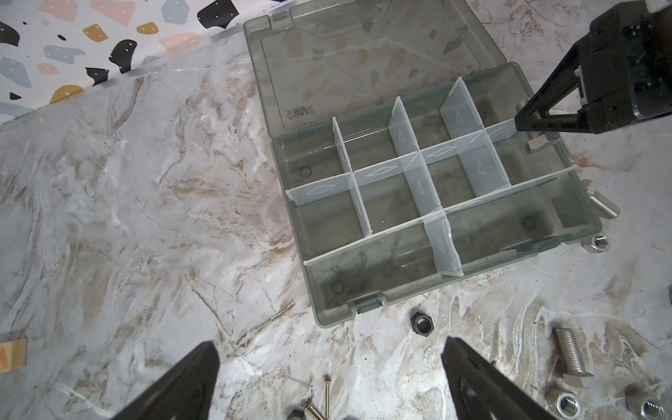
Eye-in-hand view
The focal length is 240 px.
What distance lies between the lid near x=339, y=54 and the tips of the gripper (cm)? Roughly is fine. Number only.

37

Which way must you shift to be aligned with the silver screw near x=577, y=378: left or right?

right

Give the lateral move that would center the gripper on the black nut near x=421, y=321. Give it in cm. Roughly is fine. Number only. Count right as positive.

10

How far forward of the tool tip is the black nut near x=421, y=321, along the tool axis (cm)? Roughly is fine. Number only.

13

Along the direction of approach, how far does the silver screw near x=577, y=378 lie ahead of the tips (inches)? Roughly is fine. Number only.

3

